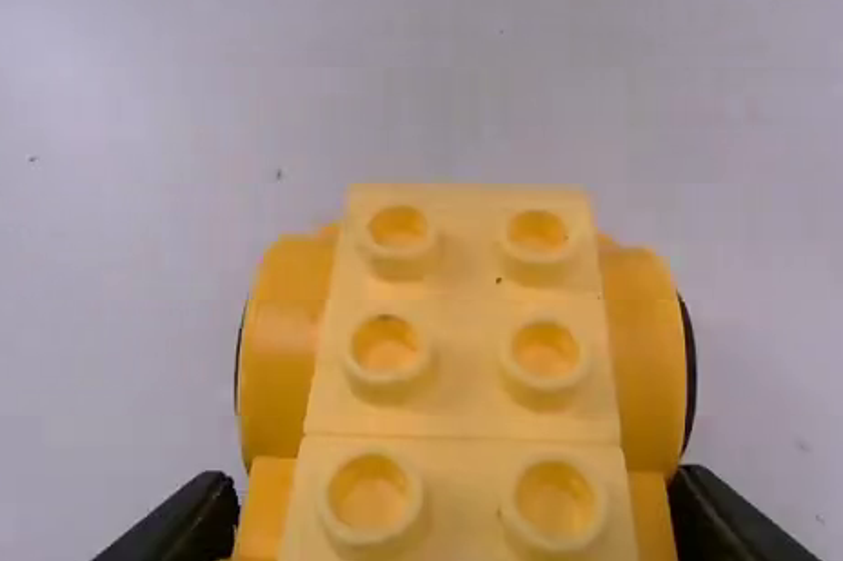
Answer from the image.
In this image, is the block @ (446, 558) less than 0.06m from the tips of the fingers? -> yes
